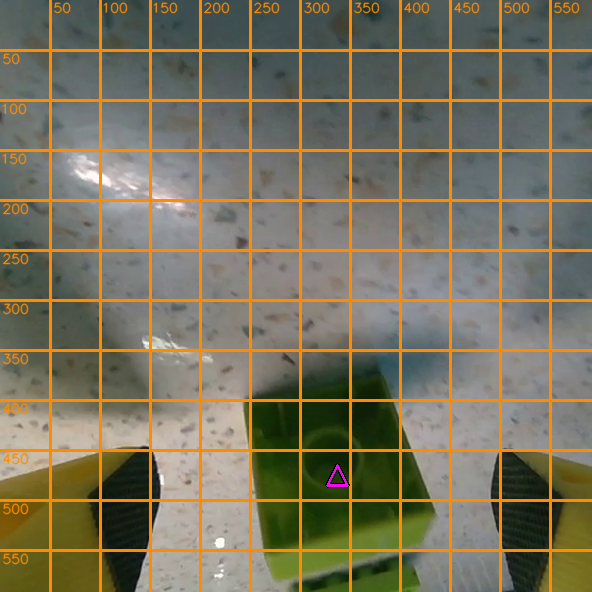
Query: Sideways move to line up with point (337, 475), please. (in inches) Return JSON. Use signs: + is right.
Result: {"right_in": 0.1}
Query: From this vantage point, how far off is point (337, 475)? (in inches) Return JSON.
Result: {"answer_in": 4.0}
